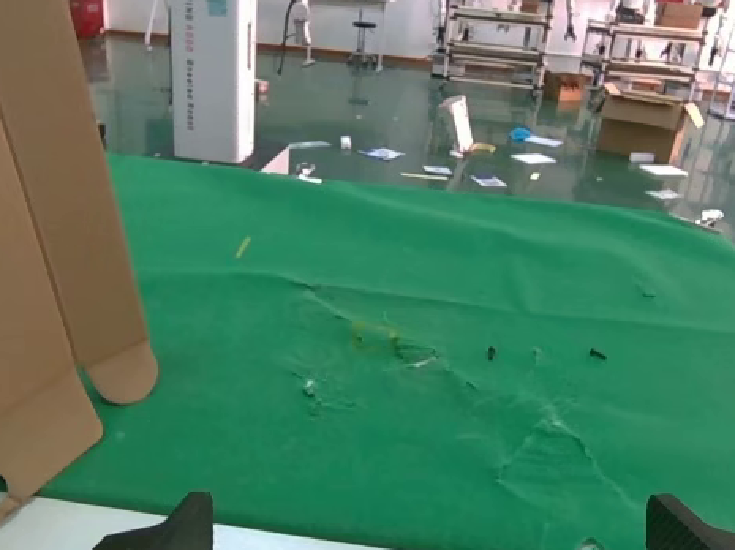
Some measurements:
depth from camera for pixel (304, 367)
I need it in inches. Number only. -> 17.9
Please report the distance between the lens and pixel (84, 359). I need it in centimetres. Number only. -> 40.5
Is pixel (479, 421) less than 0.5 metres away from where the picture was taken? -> yes
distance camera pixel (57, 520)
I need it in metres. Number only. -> 0.317
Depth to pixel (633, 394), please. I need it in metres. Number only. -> 0.460
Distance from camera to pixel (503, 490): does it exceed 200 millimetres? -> yes
